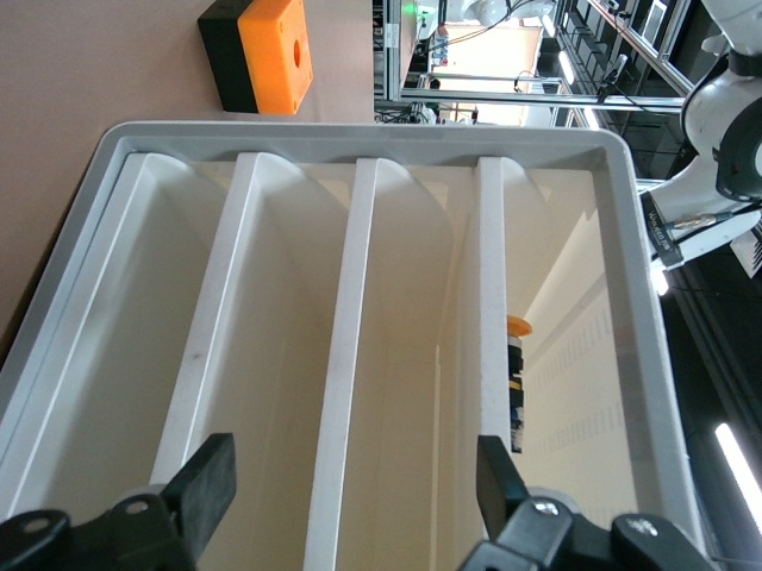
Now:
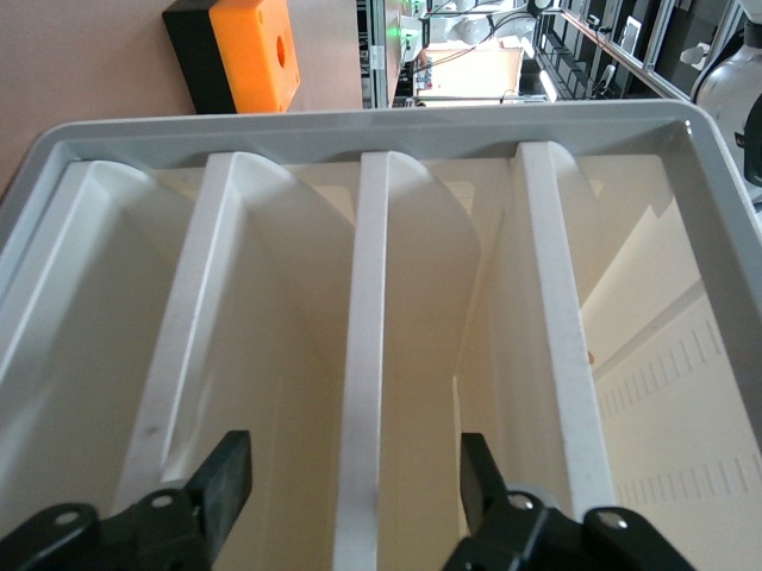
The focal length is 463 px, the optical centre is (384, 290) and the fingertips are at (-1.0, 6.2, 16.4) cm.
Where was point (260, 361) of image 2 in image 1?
[269, 319]
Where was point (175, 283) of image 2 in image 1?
[212, 254]
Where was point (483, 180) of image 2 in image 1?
[454, 182]
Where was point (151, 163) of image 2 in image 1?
[192, 156]
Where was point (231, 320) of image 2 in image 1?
[250, 285]
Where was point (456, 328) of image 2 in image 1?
[436, 302]
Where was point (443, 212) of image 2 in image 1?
[422, 206]
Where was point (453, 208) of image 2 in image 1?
[430, 203]
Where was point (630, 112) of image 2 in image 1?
[566, 137]
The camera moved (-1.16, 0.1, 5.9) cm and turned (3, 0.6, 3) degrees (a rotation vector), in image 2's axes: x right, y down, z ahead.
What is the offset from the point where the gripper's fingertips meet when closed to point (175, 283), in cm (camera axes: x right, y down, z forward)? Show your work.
Same point in image 1: (212, 254)
Lens distortion: small
Without the rotation = (212, 254) rotated by (-3, -0.6, -3) degrees = (206, 287)
Disparity in x = 206 - 175 = 31 px
Pixels from centre = 206 - 384 = -178 px
Depth = (focal length × move right - pixels from centre × move ahead) / disparity = (463 × (-1.16) - (-178) × 5.9) / 31 = (-537.08 - (-1050.2)) / 31 = 513.12 / 31 = 16.6 cm
Right of the camera = (x - centre x) × depth / focal length = (175 - 384) × 16.6 / 463 = -7.5 cm
Down from the camera = (y - centre y) × depth / focal length = (283 - 290) × 16.6 / 463 = -0.3 cm
Offset = (right, down, depth) - fingertips = (-7.5, -0.3, 16.6) - (-1.0, 6.2, 16.4) = (-6.5, -6.5, 0.2) cm
Would the fingertips close on that exact spot? no
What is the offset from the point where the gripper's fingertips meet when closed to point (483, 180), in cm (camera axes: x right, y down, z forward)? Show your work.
Same point in image 1: (454, 182)
Lens distortion: small
Without the rotation = (454, 182) rotated by (-3, -0.6, -3) degrees = (443, 204)
Disparity in x = 443 - 483 = -40 px
Pixels from centre = 443 - 384 = 59 px
Depth = (focal length × move right - pixels from centre × move ahead) / disparity = (463 × (-1.16) - 59 × 5.9) / (-40) = (-537.08 - 348.1) / (-40) = -885.18 / (-40) = 22.1 cm
Right of the camera = (x - centre x) × depth / focal length = (483 - 384) × 22.1 / 463 = 4.7 cm
Down from the camera = (y - centre y) × depth / focal length = (180 - 290) × 22.1 / 463 = -5.3 cm
Offset = (right, down, depth) - fingertips = (4.7, -5.3, 22.1) - (-1.0, 6.2, 16.4) = (5.7, -11.5, 5.7) cm
Would the fingertips close on that exact spot? no
